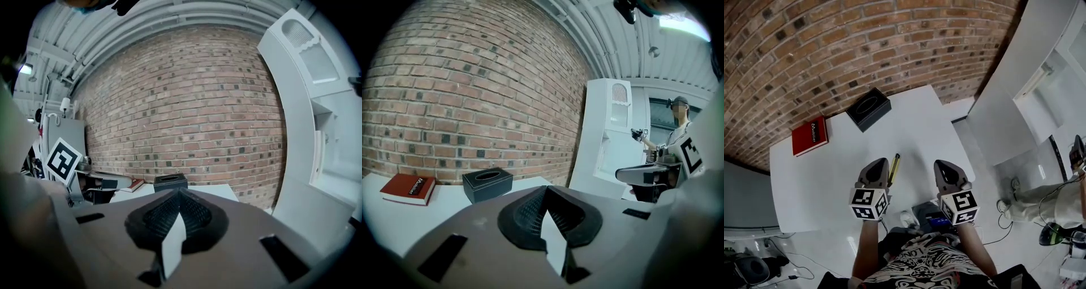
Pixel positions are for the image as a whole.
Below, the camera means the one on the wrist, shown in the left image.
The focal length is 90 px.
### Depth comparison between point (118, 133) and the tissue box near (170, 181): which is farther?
Point (118, 133).

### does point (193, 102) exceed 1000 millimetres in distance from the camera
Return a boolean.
False

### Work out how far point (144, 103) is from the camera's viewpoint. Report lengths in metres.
0.625 metres.

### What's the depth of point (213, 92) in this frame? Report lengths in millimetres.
533 millimetres.

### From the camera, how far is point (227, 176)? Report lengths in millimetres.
548 millimetres.

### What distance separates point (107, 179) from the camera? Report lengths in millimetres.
131 millimetres.

